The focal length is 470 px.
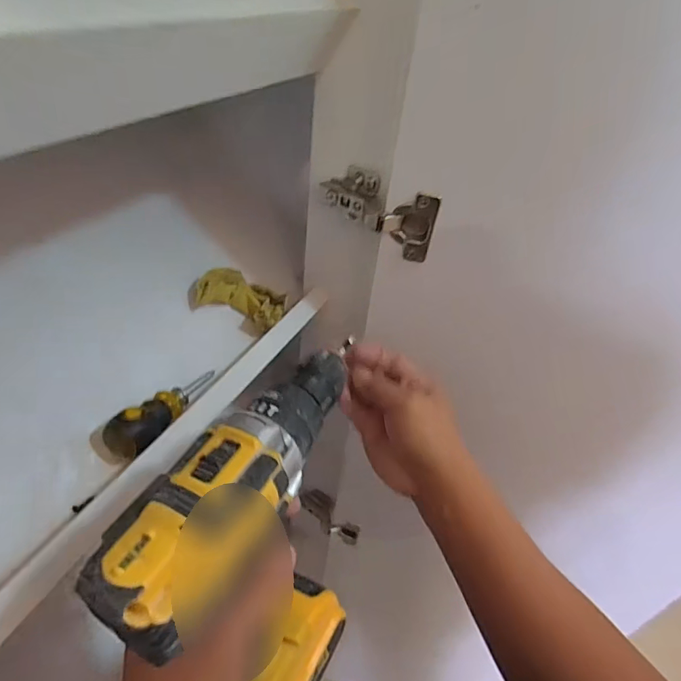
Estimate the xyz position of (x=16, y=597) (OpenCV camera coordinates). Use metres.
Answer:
(-0.172, 0.137, 0.249)

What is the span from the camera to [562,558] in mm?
693

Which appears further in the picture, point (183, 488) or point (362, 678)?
point (362, 678)

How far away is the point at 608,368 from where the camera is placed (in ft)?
2.224

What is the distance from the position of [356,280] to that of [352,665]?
1157 mm

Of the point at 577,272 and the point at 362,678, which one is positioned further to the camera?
the point at 362,678

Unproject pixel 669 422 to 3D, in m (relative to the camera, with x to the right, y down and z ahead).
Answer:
(0.449, 0.112, 0.645)

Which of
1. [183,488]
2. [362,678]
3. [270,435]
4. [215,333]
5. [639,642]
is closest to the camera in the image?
[183,488]

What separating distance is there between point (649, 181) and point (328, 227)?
610 mm

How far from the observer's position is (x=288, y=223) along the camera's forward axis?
0.621m

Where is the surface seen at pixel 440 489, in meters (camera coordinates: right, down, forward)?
(0.075, 0.113, 0.355)

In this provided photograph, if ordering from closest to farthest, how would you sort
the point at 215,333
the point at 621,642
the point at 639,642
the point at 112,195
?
the point at 621,642, the point at 112,195, the point at 215,333, the point at 639,642

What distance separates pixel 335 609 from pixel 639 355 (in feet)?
1.932

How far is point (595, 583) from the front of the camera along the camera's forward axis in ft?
2.208

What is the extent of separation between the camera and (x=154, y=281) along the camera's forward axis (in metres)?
0.416

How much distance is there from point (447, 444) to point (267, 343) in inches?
7.24

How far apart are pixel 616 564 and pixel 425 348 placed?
0.410 metres

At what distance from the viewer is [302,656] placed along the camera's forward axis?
0.315 metres

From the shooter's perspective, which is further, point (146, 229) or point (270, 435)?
point (146, 229)

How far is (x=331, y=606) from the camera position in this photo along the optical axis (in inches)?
13.74

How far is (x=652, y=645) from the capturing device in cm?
156.4

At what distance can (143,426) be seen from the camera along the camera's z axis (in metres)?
0.338

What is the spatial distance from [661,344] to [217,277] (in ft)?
2.030
